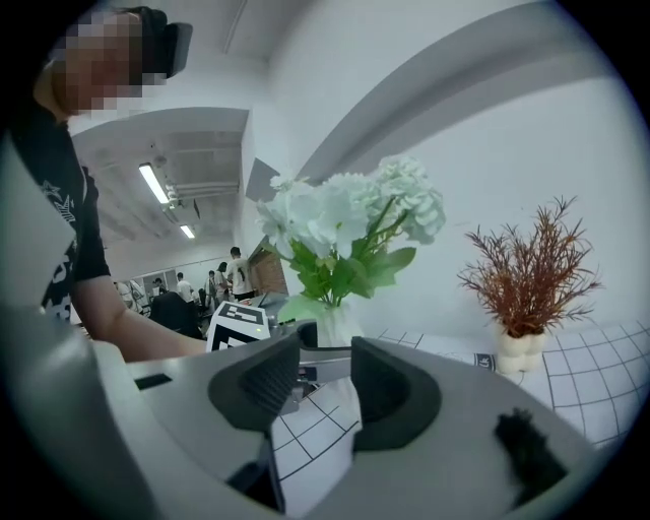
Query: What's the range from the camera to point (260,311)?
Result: 8.4 inches
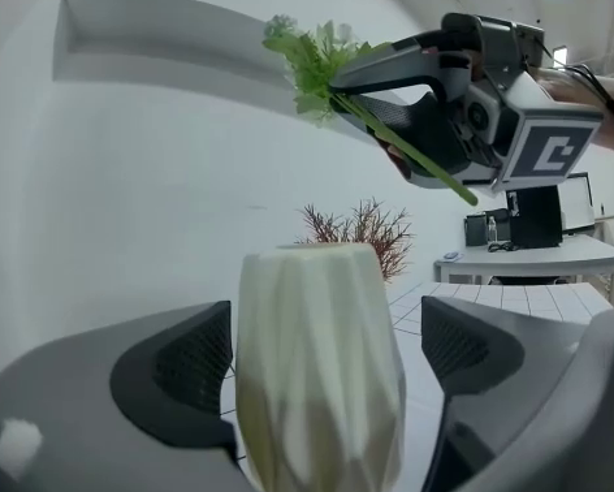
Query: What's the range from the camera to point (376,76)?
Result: 4.0 inches
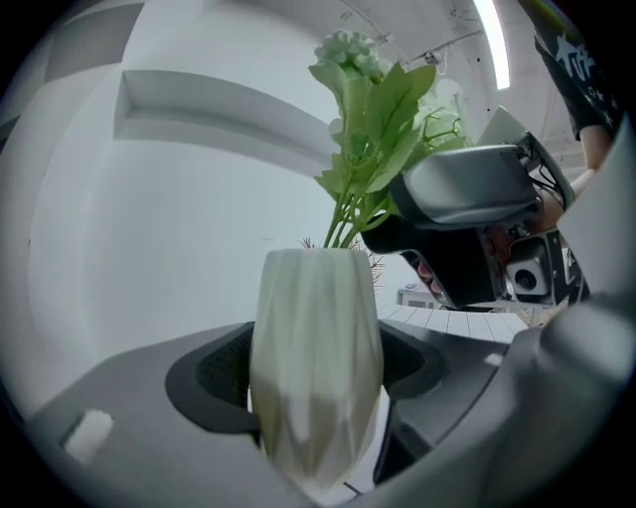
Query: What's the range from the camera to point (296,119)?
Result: 17.4 inches
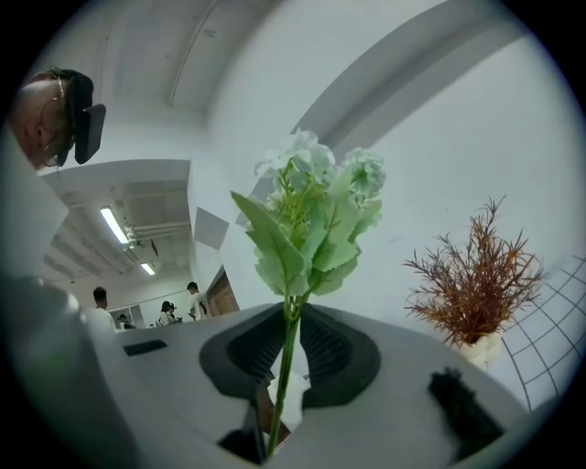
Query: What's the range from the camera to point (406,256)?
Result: 13.6 inches
